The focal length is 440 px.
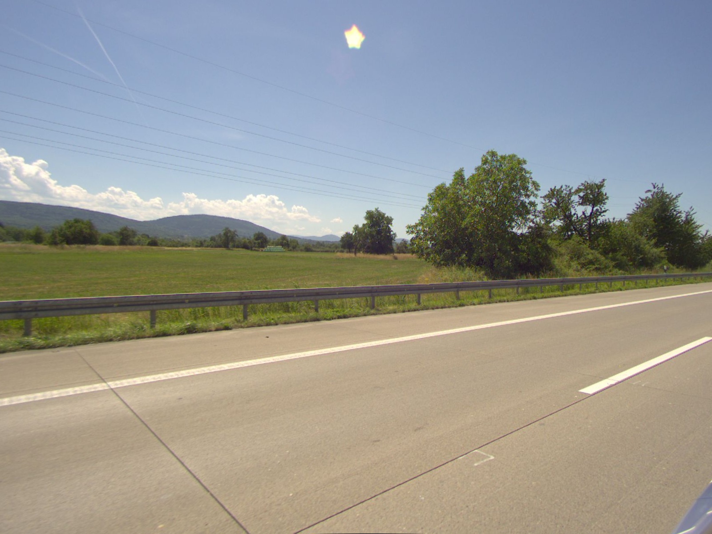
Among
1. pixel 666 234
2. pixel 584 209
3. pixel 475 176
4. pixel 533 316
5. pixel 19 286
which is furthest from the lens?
pixel 666 234

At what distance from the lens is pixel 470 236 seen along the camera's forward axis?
3852 cm

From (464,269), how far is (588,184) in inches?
990

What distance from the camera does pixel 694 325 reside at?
9.81 meters

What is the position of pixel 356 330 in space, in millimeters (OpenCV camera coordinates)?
(30, 1275, 9203)

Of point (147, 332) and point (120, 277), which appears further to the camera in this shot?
point (120, 277)

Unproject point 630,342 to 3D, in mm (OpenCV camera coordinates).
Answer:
(4966, 1319, 7830)

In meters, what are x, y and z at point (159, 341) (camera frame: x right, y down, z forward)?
(-3.46, 1.28, 7.96)

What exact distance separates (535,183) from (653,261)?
3290cm

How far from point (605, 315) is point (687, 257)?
64.0 metres

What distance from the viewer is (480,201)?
35.1 m

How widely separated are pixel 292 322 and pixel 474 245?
26.8 m

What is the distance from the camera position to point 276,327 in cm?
959

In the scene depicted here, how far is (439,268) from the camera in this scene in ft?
106

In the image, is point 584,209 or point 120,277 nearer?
point 120,277

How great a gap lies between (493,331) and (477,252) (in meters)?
25.0

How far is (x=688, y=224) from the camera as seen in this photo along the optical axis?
2391 inches

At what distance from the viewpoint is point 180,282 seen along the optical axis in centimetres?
3265

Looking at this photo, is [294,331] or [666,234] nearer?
[294,331]

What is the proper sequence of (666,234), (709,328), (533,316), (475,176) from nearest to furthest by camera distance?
(709,328)
(533,316)
(475,176)
(666,234)

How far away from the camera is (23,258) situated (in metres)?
57.6

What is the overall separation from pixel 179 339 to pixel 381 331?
3.87 meters

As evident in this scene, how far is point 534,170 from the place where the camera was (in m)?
35.5
